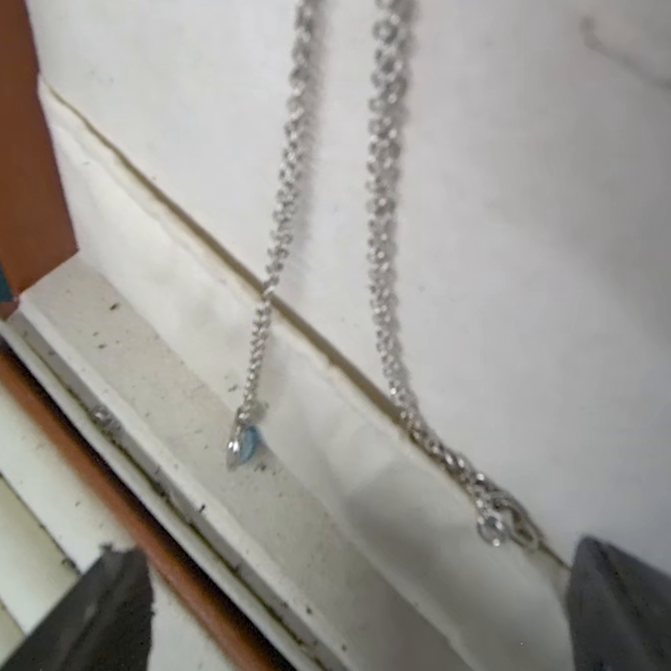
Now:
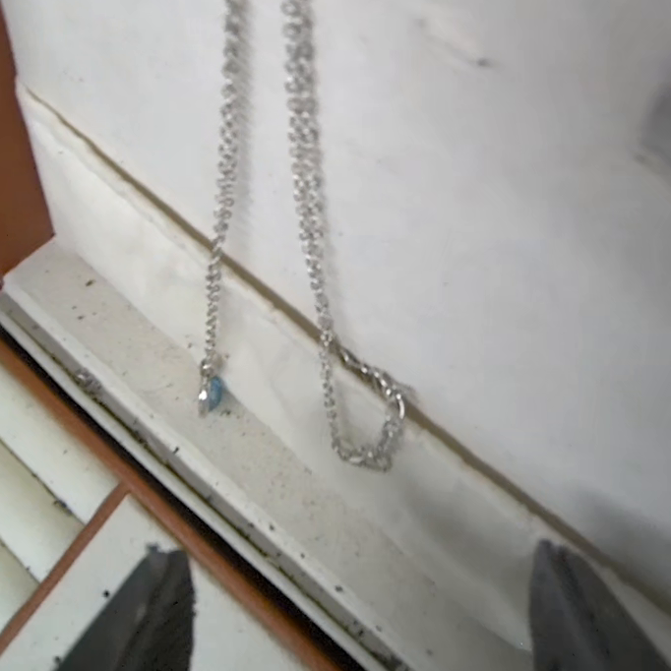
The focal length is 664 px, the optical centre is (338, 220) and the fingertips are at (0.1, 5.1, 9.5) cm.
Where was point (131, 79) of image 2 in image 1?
[170, 82]
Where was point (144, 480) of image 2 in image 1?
[162, 542]
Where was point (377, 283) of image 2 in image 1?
[463, 350]
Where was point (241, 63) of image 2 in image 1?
[312, 69]
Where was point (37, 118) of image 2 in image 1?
[61, 122]
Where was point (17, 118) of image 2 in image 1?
[38, 121]
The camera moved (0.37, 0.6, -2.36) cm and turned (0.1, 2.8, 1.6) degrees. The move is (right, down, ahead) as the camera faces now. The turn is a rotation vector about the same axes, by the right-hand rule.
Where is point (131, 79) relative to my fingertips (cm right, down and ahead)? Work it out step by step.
Match in image 1: (170, 82)
Lens distortion: small
Without the rotation = (170, 82) rotated by (-0.1, -2.8, -1.6) degrees = (131, 87)
Disparity in y = 87 - 79 = 8 px, too small to triangulate
Depth ≈ 12.0 cm
Right of the camera ≈ -3.8 cm
Down from the camera ≈ -2.4 cm
From the fingertips = (right, down, depth) - fingertips = (-3.8, -2.4, 12.0) - (0.1, 5.1, 9.5) = (-3.9, -7.5, 2.5) cm
Between the fingers? no
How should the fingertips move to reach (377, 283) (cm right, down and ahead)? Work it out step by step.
Match in image 1: (463, 350)
Lens distortion: small
Without the rotation = (463, 350) rotated by (-0.1, -2.8, -1.6) degrees = (433, 347)
Disparity in y = 347 - 283 = 64 px
Pixels from centre = 347 - 220 = 127 px
Depth = (focal length * move down - pixels from centre * move ahead) / disparity = (664 * 0.6 - 127 * (-2.36)) / 64 = (398.4 - (-299.72)) / 64 = 698.12 / 64 = 10.9 cm
Right of the camera = (x - centre x) * depth / focal length = (377 - 338) * 10.9 / 664 = 0.6 cm
Down from the camera = (y - centre y) * depth / focal length = (283 - 220) * 10.9 / 664 = 1.0 cm
From the fingertips = (right, down, depth) - fingertips = (0.6, 1.0, 10.9) - (0.1, 5.1, 9.5) = (0.5, -4.1, 1.4) cm
Between the fingers? no
